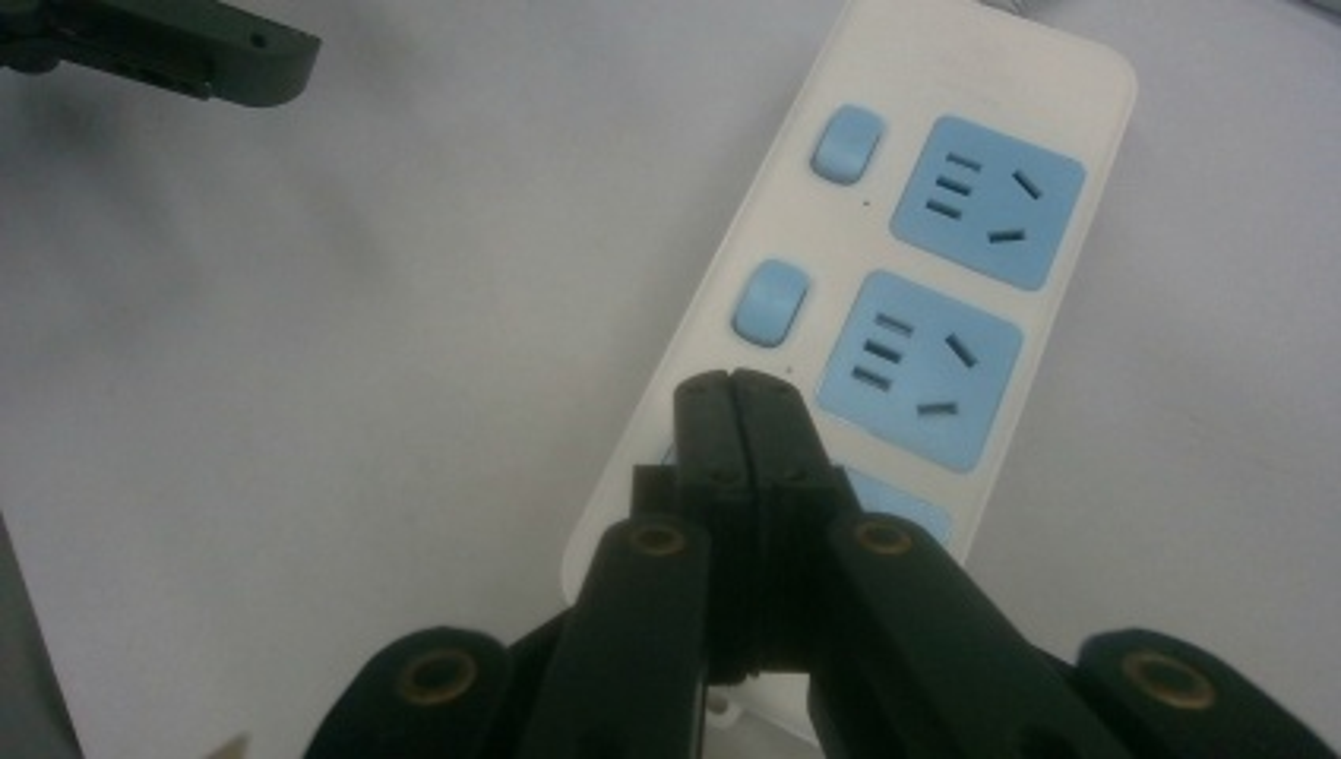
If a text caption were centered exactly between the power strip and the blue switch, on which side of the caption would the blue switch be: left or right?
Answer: left
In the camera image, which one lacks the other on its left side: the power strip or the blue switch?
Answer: the blue switch
